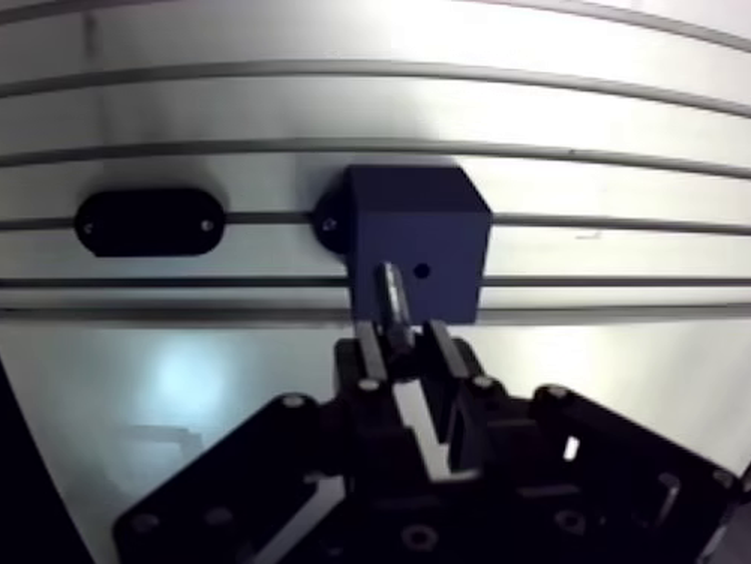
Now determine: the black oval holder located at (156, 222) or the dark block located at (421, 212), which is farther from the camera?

the black oval holder

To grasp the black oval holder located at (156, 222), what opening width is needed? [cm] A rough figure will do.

approx. 4 centimeters

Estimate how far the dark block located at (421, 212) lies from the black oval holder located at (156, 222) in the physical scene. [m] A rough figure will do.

approx. 0.17 meters

